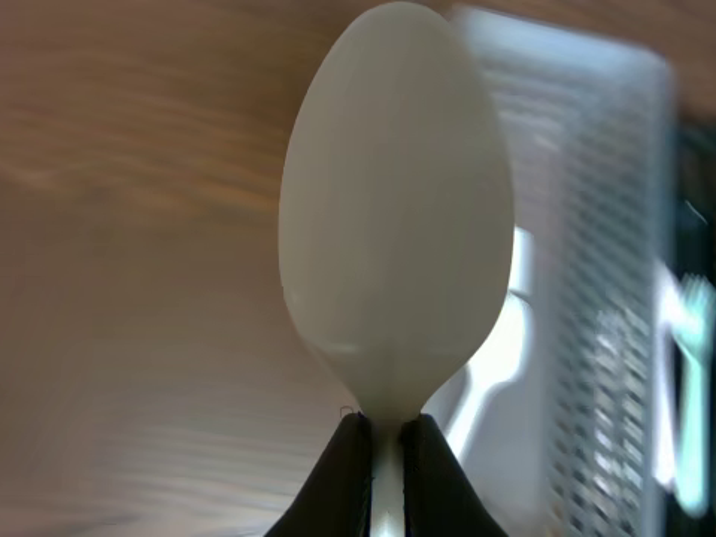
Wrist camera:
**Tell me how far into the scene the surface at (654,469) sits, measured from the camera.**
32.0 cm

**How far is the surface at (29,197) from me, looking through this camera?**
29.4 cm

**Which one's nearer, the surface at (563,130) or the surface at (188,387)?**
the surface at (188,387)

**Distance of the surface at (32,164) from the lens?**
29.7 cm

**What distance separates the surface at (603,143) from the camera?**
31.5 cm

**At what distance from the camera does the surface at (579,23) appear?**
37.1 cm

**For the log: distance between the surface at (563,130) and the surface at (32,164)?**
34.8 cm

